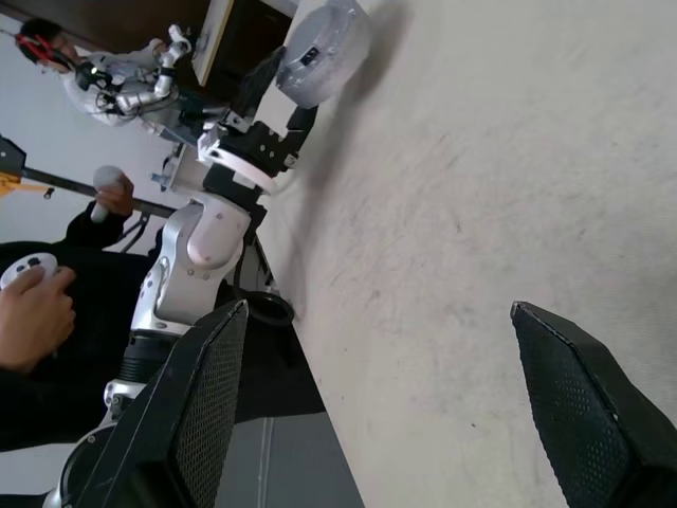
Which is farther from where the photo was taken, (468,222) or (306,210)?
(306,210)

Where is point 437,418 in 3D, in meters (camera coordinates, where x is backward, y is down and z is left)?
(-0.204, 0.081, -0.050)

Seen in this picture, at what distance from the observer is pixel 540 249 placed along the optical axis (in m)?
0.179

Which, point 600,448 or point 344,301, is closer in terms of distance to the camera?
point 600,448

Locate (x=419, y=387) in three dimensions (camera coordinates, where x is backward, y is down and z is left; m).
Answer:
(-0.219, 0.070, -0.044)

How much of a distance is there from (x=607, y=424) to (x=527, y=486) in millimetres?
117

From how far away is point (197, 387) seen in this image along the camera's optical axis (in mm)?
70

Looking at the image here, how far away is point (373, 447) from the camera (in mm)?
238

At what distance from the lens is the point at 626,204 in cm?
15.3

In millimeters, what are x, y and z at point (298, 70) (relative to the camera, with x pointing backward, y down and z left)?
(-320, -140, 28)

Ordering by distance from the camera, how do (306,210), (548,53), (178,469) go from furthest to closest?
(306,210) → (548,53) → (178,469)

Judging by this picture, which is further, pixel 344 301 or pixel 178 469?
pixel 344 301

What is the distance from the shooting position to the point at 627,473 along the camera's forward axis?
61mm

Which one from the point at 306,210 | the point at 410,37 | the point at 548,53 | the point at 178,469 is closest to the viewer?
the point at 178,469

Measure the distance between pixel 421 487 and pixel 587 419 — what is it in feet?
0.514

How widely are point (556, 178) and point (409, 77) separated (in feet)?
0.474

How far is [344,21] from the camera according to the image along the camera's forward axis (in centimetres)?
30.4

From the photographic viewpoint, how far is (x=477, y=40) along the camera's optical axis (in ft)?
0.770

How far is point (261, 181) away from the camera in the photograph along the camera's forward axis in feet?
1.084

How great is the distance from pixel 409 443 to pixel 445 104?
19.2 centimetres

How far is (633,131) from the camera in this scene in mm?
155

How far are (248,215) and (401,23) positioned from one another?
0.188 metres

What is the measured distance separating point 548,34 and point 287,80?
196 millimetres
